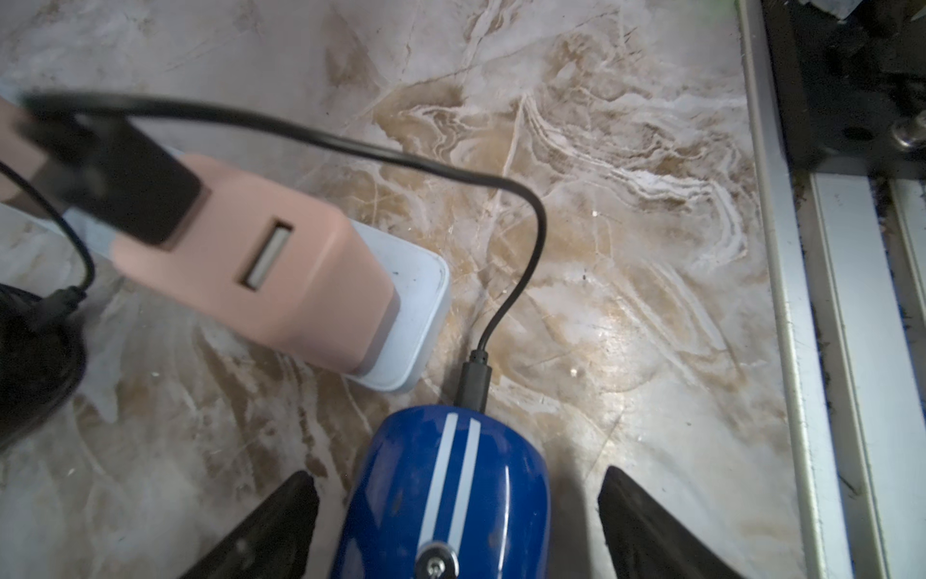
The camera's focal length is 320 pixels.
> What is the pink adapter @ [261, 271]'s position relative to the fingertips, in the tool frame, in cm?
Left 3.3 cm, up 6.8 cm, back 1.2 cm
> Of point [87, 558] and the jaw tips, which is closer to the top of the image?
The jaw tips
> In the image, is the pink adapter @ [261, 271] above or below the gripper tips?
Above
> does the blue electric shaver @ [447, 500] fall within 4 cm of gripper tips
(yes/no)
Yes
